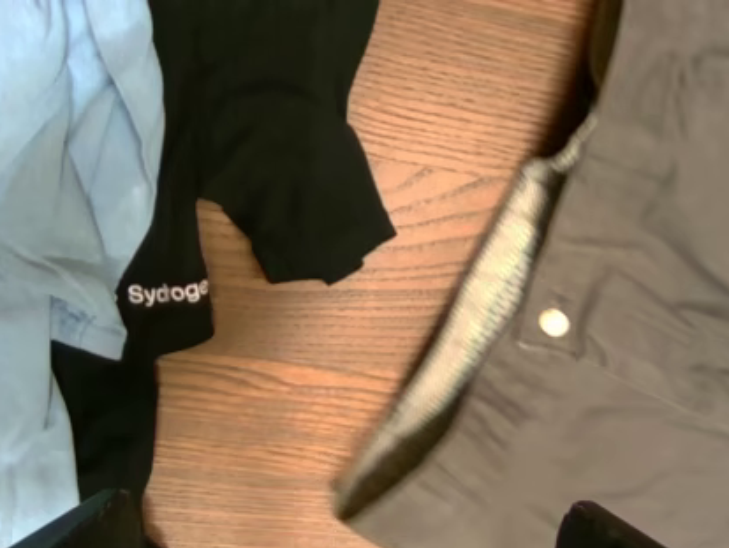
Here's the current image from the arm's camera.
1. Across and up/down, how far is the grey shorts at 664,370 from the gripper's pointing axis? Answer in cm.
right by 20.0 cm and down by 11.9 cm
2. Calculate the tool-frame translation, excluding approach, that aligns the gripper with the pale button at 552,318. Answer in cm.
right by 12.2 cm and down by 8.2 cm
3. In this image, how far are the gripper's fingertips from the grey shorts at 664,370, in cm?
33.6 cm
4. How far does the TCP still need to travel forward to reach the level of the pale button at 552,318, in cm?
24.4 cm
